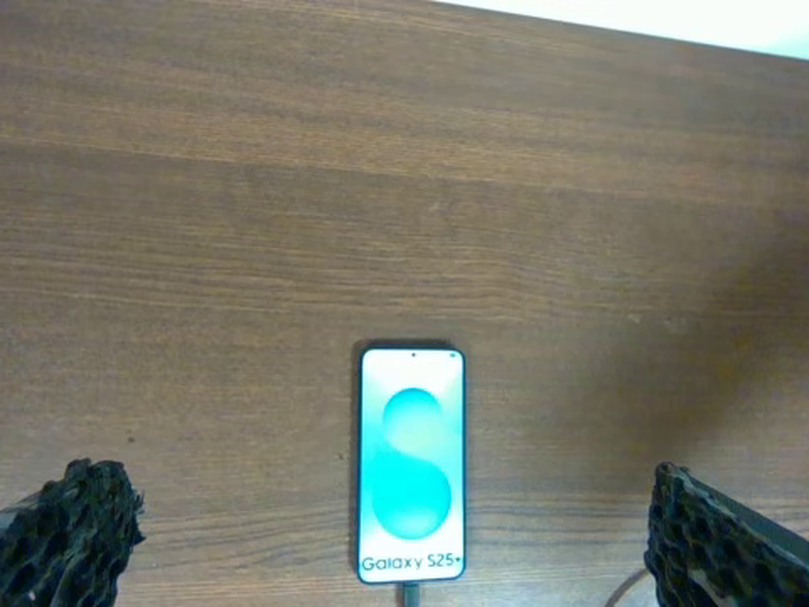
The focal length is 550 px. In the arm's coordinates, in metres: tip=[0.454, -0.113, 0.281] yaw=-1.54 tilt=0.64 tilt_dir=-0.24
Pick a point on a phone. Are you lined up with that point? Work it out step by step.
Phone: pixel (410, 503)
Where the gripper would land if lowered straight down: (314, 418)
Gap right in the image ~ 0.066 m
Gap up in the image ~ -0.056 m
Image right, in the arm's axes = (cos(yaw), sin(yaw)) = (cos(-1.54), sin(-1.54)) = (0.031, -1.000)
Image up, in the arm's axes = (-sin(yaw), cos(yaw)) = (1.000, 0.031)
Move = gap right * image right + gap up * image up = 0.066 * (0.031, -1.000) + (-0.056) * (1.000, 0.031) = (-0.054, -0.068) m
Goal = tip + move = (0.454, -0.113) + (-0.054, -0.068) = (0.400, -0.181) m
Length of the move = sqrt((-0.054)**2 + (-0.068)**2) = 0.087 m
Lined up (within 0.02 m)? 0.087 >= 0.02, so no
